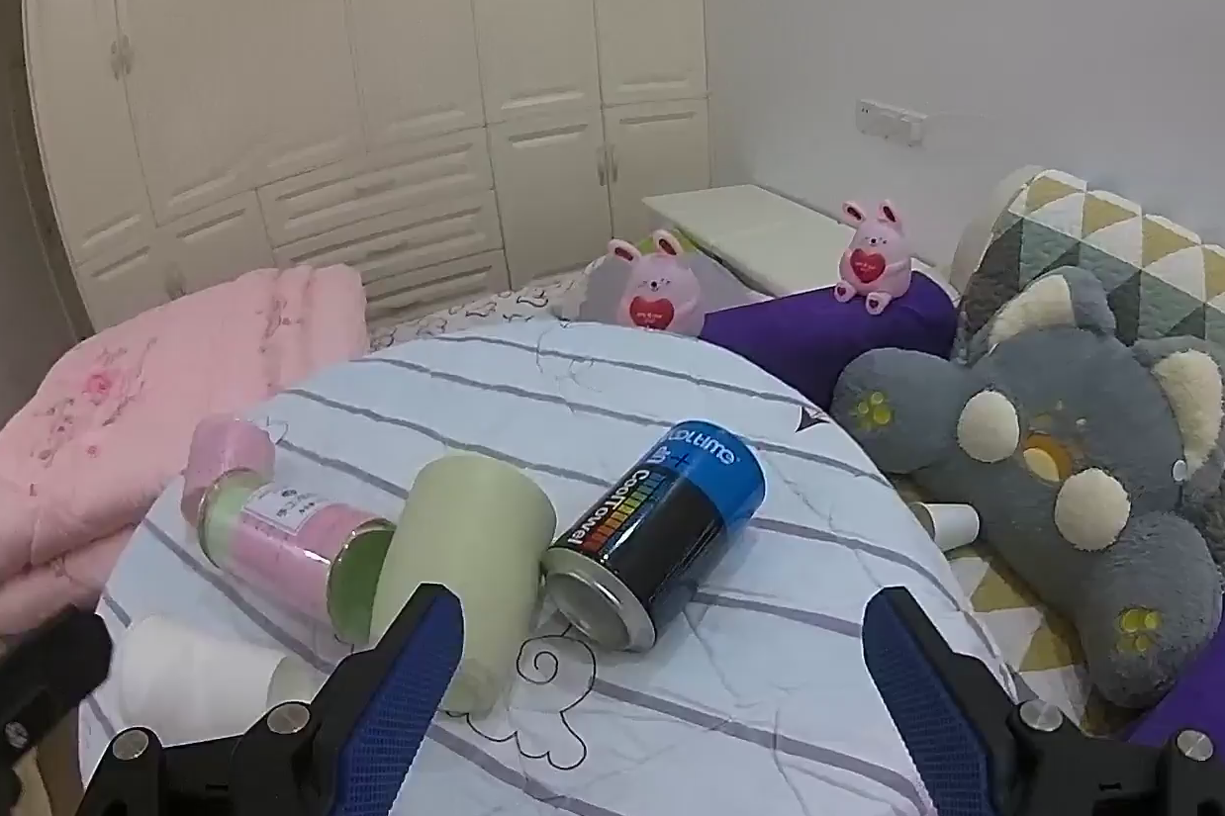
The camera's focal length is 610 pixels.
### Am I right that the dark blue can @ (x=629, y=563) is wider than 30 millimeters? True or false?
true

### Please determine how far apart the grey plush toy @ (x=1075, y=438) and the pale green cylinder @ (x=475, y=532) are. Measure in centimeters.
Somewhere around 65.5 centimeters.

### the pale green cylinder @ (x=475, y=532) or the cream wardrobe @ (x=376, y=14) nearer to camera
Pretty sure it's the pale green cylinder.

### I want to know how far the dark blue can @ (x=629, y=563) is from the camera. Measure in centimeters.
25.1 centimeters, roughly.

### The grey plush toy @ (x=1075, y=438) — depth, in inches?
Its depth is about 23.3 inches.

